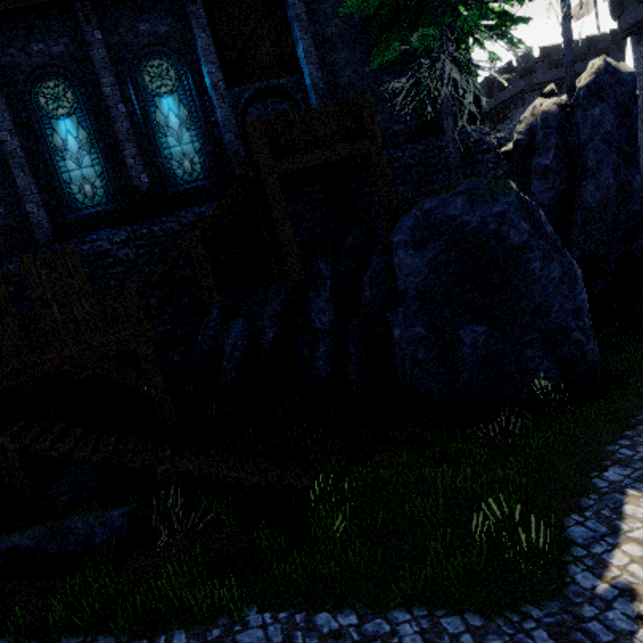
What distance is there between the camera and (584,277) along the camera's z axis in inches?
773

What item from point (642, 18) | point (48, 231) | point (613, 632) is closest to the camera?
point (613, 632)

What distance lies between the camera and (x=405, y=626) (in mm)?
6876

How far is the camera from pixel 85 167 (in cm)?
1496

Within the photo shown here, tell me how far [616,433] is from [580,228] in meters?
8.42

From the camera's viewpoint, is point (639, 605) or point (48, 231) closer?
point (639, 605)

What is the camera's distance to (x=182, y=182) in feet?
51.8

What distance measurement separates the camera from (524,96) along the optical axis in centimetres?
5105

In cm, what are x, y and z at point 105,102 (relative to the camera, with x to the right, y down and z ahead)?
(-630, -621, 1504)

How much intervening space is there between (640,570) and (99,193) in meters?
15.4

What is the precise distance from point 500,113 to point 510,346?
156 ft

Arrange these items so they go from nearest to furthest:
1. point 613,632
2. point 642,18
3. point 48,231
point 613,632, point 48,231, point 642,18

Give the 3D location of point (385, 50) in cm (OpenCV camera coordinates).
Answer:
(183, -801, 1647)

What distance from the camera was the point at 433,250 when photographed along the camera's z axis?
1354 centimetres

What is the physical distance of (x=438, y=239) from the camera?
1346cm

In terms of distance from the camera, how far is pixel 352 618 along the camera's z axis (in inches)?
280

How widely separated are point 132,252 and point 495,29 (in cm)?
1186

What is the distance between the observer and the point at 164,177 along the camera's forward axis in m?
15.6

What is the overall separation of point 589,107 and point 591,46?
4257cm

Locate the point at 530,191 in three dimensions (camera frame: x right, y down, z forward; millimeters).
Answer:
(6611, -4011, 17426)

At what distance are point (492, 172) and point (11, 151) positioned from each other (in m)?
14.6
